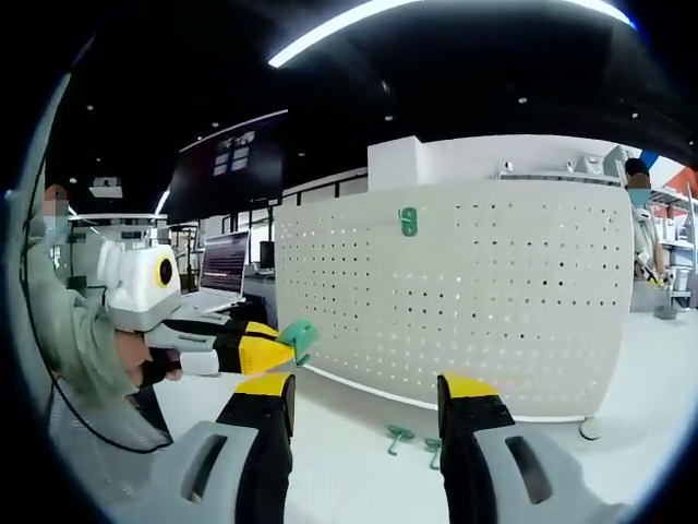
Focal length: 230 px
**Question:** How much distance lies between the spot at pixel (372,350) and the spot at pixel (277,150), point to point?
A: 25 in
B: 47 in
**Answer:** A

**Question:** How much more depth does the spot at pixel (414,361) have than the spot at pixel (320,440)?
A: 4 in
B: 2 in
C: 6 in
D: 1 in
**Answer:** A

**Question:** What's the 3D distance the spot at pixel (312,396) to the spot at pixel (320,440)?
A: 2 in
B: 5 in
C: 1 in
**Answer:** B

**Question:** does the spot at pixel (476,425) sit further than 1 in away from the lens
A: Yes
B: No
**Answer:** A

**Question:** Depth of the spot at pixel (277,150) from the viewer?
A: 25 in
B: 36 in
**Answer:** A

**Question:** What's the depth of the spot at pixel (312,396) in this frame?
A: 29 in
B: 15 in
C: 57 in
D: 8 in
**Answer:** B

**Question:** Estimate depth: the spot at pixel (375,277).
A: 9 in
B: 15 in
C: 27 in
**Answer:** B

**Question:** How far does the spot at pixel (372,350) lie from the point of view of this shot?
A: 16 in
B: 23 in
**Answer:** A

